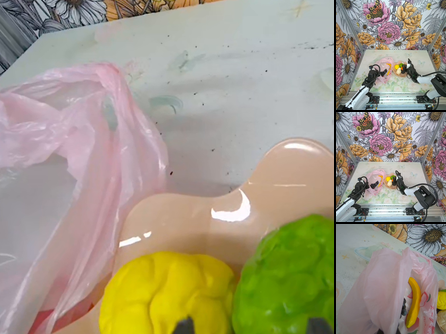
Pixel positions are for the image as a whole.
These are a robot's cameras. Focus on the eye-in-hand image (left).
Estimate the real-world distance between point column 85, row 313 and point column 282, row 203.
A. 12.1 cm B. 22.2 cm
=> A. 12.1 cm
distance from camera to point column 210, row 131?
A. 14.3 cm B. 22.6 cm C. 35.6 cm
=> C. 35.6 cm
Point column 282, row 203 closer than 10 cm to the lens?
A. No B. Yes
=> A. No
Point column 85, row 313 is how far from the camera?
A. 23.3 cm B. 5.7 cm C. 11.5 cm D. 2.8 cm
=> A. 23.3 cm
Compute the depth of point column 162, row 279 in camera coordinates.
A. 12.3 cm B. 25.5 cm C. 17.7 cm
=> C. 17.7 cm
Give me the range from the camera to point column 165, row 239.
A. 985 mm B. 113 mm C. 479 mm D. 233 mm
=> D. 233 mm
